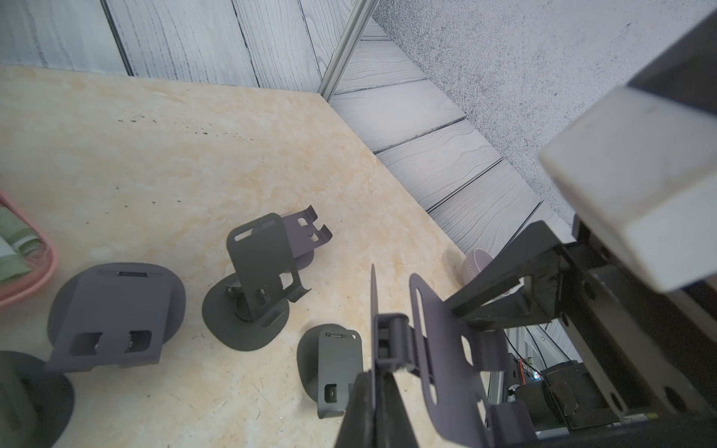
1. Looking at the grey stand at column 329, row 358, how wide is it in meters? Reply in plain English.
A grasp on the grey stand at column 329, row 358 requires a jaw opening of about 0.069 m.
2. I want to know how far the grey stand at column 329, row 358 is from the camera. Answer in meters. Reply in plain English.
Seen from the camera, the grey stand at column 329, row 358 lies at a depth of 0.267 m.
